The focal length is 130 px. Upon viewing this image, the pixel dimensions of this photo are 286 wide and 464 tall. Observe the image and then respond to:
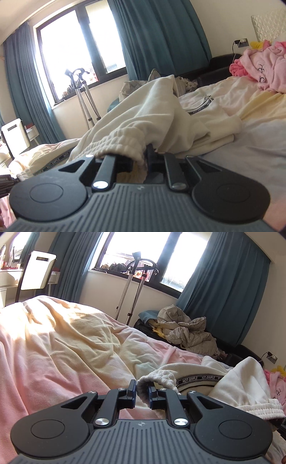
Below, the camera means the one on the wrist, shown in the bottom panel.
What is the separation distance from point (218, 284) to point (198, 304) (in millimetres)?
408

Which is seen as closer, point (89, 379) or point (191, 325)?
point (89, 379)

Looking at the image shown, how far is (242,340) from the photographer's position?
1.63 metres

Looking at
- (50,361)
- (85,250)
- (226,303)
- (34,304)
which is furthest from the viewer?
(226,303)

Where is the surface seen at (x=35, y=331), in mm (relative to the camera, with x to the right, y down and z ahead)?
(-231, -44, 223)

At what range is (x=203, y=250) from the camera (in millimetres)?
1272

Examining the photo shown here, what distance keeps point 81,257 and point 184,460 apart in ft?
5.74

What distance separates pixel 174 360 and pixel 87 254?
154.2 centimetres

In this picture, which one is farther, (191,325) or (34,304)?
(191,325)

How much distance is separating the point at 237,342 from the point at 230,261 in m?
1.19

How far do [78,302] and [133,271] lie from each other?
32.42 inches

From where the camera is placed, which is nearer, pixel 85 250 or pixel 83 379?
pixel 83 379

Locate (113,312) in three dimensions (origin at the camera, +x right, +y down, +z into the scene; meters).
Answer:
(-0.327, -0.465, 1.516)

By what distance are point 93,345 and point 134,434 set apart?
0.796 ft

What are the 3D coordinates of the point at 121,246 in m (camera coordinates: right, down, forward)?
(-0.270, -1.400, 1.355)

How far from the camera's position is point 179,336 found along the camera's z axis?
1079mm

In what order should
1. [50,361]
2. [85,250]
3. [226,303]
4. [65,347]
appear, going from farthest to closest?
[226,303]
[85,250]
[65,347]
[50,361]

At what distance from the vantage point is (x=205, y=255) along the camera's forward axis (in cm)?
115.9

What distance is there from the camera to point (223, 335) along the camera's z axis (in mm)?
1607

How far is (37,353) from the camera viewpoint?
0.18 m

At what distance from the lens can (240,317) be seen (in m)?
1.48

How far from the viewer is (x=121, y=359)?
0.29 meters

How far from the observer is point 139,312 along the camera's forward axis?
4.985 ft
